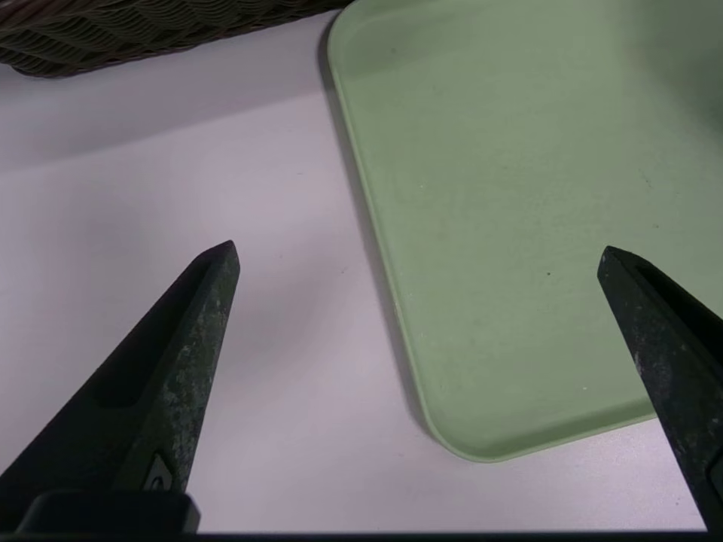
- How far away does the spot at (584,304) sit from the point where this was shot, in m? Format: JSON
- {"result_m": 0.263}
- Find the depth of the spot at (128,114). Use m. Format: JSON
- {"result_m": 0.290}
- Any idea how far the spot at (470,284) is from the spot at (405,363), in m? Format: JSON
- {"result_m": 0.056}
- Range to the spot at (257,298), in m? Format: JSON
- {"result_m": 0.273}
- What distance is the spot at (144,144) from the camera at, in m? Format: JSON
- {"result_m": 0.287}
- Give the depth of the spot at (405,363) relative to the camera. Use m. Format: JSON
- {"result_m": 0.265}
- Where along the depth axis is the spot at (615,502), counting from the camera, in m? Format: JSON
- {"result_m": 0.251}
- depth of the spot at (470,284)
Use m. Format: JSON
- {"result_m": 0.267}
